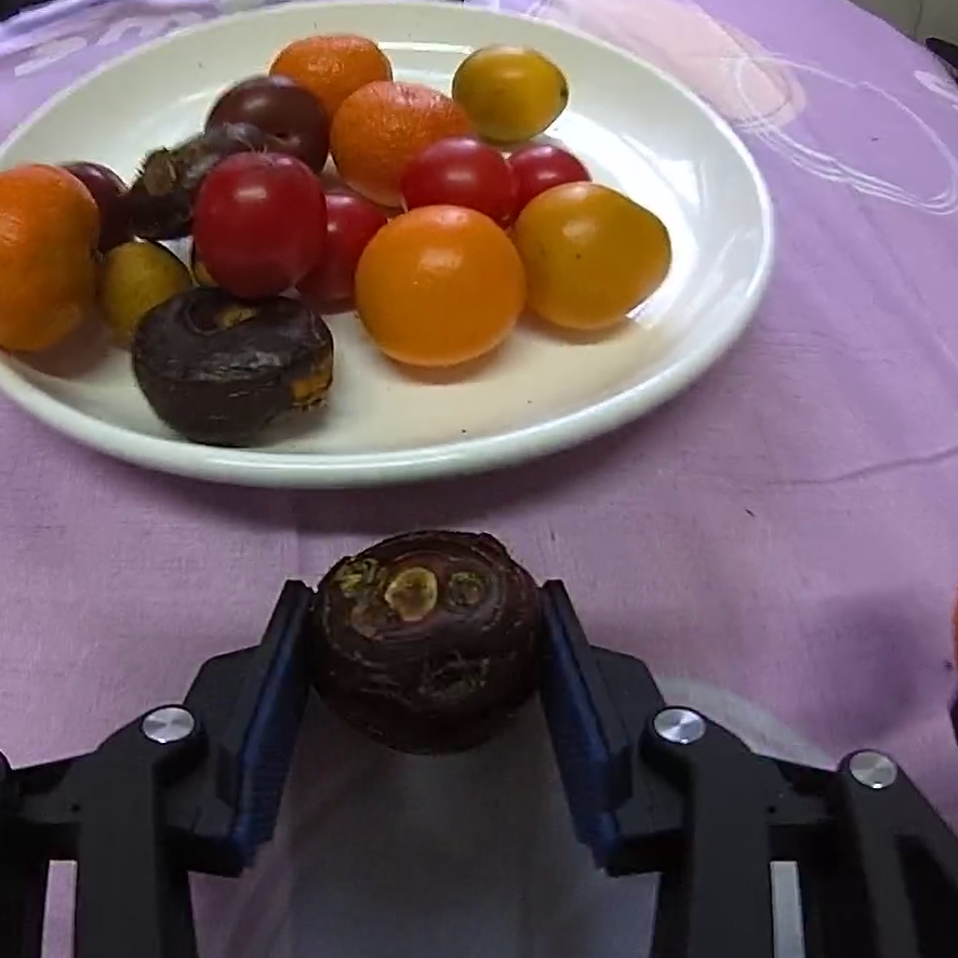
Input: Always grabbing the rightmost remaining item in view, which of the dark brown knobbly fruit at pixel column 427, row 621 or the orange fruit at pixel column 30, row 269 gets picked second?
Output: the orange fruit
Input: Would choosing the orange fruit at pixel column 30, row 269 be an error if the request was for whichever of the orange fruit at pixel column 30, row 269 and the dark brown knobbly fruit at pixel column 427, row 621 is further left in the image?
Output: no
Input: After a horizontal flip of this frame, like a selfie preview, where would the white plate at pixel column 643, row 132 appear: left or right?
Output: left
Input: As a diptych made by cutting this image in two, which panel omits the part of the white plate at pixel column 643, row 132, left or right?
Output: left
